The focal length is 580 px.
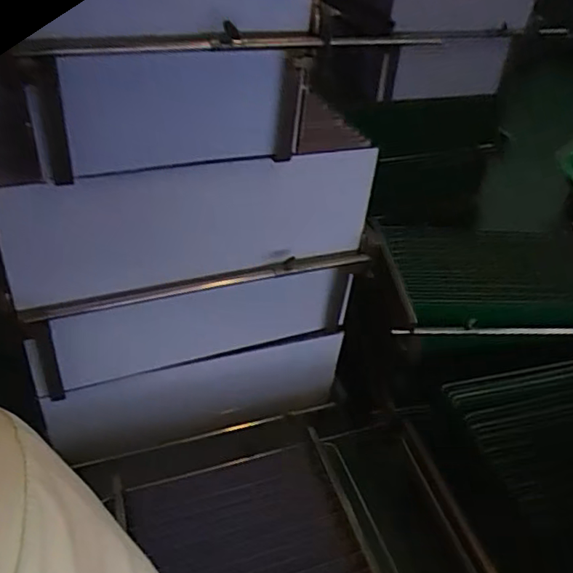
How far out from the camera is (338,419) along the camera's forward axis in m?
1.291

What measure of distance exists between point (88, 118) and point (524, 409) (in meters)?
0.881

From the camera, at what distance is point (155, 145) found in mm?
719

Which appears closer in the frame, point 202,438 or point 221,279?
point 221,279

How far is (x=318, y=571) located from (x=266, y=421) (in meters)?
0.315

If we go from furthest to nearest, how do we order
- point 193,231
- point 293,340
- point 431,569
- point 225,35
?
point 431,569
point 293,340
point 193,231
point 225,35

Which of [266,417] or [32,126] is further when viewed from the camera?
[266,417]

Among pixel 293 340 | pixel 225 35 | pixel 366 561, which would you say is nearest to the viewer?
pixel 225 35

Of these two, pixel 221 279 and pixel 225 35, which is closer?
pixel 225 35

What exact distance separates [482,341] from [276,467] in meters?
0.486

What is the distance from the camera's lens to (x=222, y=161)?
794mm

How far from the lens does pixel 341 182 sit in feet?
3.003

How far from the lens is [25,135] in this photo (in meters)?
0.680

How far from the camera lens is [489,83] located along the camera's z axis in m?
1.349

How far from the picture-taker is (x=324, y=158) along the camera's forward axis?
87.0 cm

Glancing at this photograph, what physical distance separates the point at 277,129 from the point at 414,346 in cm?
56.4

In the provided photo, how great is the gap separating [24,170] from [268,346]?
55.1 cm

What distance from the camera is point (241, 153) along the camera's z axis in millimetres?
795

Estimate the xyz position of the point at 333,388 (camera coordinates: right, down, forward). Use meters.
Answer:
(0.102, 0.223, 1.261)

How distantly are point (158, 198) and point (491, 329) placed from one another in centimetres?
73.9

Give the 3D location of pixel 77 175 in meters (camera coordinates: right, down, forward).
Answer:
(-0.257, -0.137, 0.713)

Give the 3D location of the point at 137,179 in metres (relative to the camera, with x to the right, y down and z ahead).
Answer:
(-0.193, -0.138, 0.748)

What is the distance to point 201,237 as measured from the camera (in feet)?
2.899
